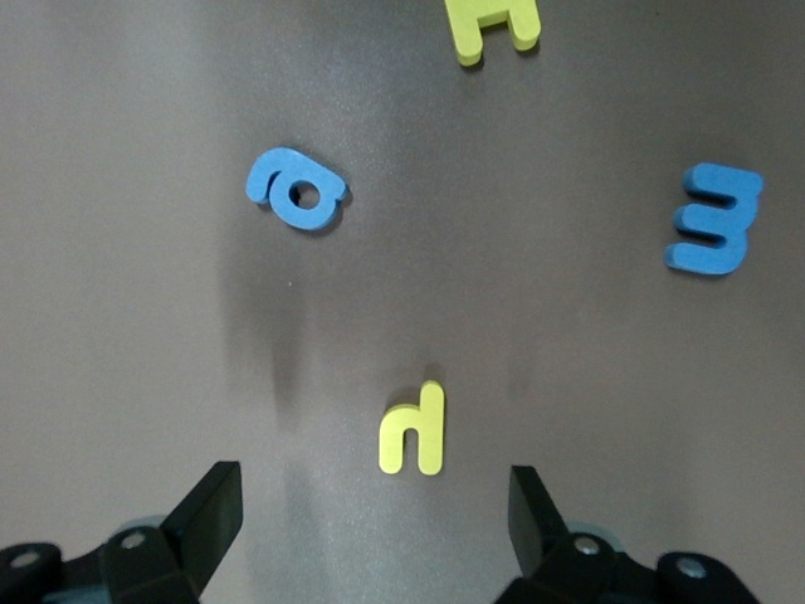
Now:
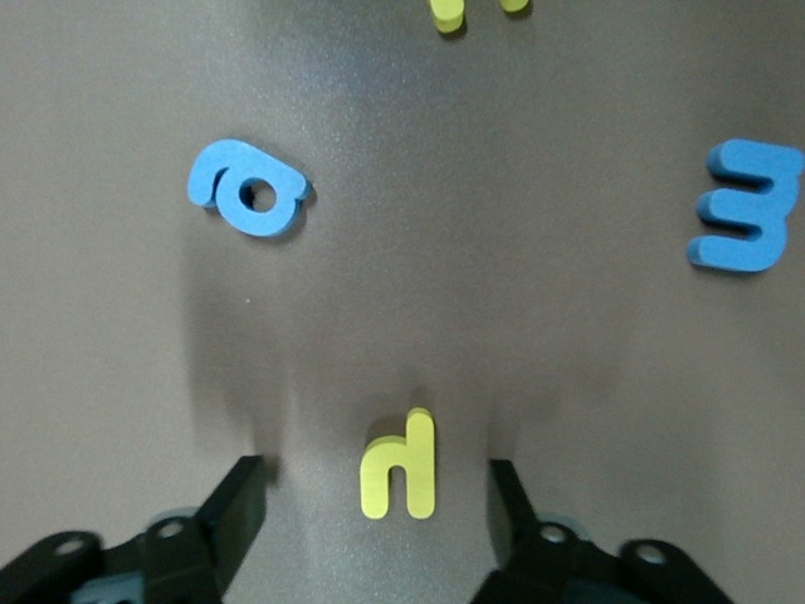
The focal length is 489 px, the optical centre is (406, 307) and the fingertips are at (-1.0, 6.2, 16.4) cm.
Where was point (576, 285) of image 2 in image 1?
[569, 280]
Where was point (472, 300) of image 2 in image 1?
[480, 290]
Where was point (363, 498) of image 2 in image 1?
[380, 456]
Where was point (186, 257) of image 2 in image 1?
[239, 245]
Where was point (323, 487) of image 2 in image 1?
[346, 446]
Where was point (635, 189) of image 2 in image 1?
[622, 201]
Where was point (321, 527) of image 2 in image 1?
[342, 482]
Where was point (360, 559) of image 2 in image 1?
[375, 510]
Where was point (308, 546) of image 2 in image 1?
[331, 498]
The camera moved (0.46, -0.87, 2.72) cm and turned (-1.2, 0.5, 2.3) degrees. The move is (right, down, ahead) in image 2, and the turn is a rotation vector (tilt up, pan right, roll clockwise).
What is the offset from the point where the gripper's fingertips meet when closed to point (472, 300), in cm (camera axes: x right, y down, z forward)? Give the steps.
Same point in image 1: (480, 290)
Lens distortion: small
With the camera's turn undone = (480, 290) rotated by (1.2, -0.5, -2.3) degrees = (475, 277)
Shift in y = 277 - 300 = -23 px
Pixels from centre = 277 - 307 = -30 px
Depth = (focal length * move down - pixels from centre * move ahead) / shift = (489 * (-0.87) - (-30) * 2.72) / (-23) = (-425.43 - (-81.6)) / (-23) = -343.83 / (-23) = 14.9 cm
Right of the camera = (x - centre x) * depth / focal length = (472 - 406) * 14.9 / 489 = 2.0 cm
Down from the camera = (y - centre y) * depth / focal length = (300 - 307) * 14.9 / 489 = -0.2 cm
Offset = (right, down, depth) - fingertips = (2.0, -0.2, 14.9) - (-1.0, 6.2, 16.4) = (3.0, -6.4, -1.5) cm
Between the fingers? no
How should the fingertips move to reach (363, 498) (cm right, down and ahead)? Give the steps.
Same point in image 1: (380, 456)
Lens distortion: small
With the camera's turn undone = (380, 456) rotated by (1.2, -0.5, -2.3) degrees = (382, 446)
Shift in y = 446 - 498 = -52 px
Pixels from centre = 446 - 307 = 139 px
Depth = (focal length * move down - pixels from centre * move ahead) / shift = (489 * (-0.87) - 139 * 2.72) / (-52) = (-425.43 - 378.08) / (-52) = -803.51 / (-52) = 15.5 cm
Right of the camera = (x - centre x) * depth / focal length = (363 - 406) * 15.5 / 489 = -1.4 cm
Down from the camera = (y - centre y) * depth / focal length = (498 - 307) * 15.5 / 489 = 6.1 cm
Offset = (right, down, depth) - fingertips = (-1.4, 6.1, 15.5) - (-1.0, 6.2, 16.4) = (-0.4, -0.1, -0.9) cm
Between the fingers? yes
